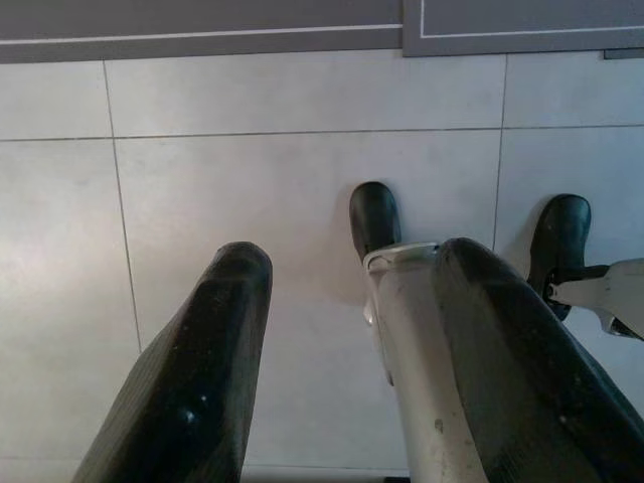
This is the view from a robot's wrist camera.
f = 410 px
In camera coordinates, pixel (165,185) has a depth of 618 mm.
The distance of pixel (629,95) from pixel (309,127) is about 450 mm.
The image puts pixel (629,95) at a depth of 561 mm.
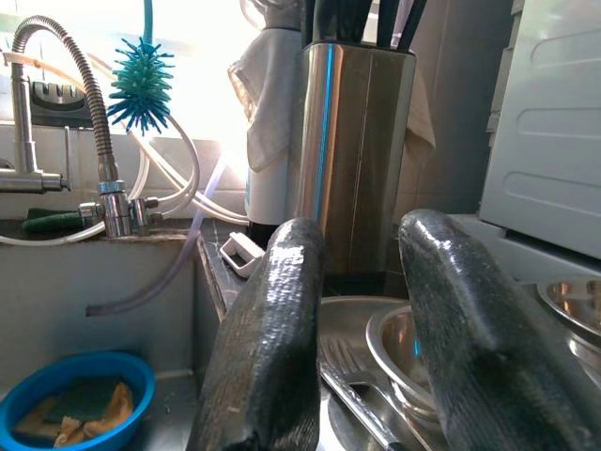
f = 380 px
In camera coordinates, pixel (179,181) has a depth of 477 mm.
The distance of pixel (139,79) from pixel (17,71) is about 183 mm.
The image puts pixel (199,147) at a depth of 544 mm.
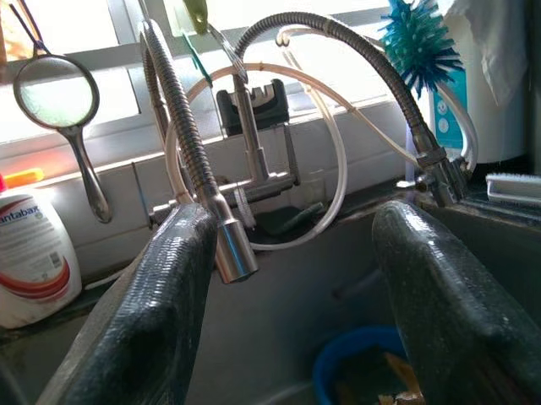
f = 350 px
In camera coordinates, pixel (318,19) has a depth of 314 mm.
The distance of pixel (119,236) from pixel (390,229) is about 391 mm.
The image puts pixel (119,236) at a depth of 412 mm.
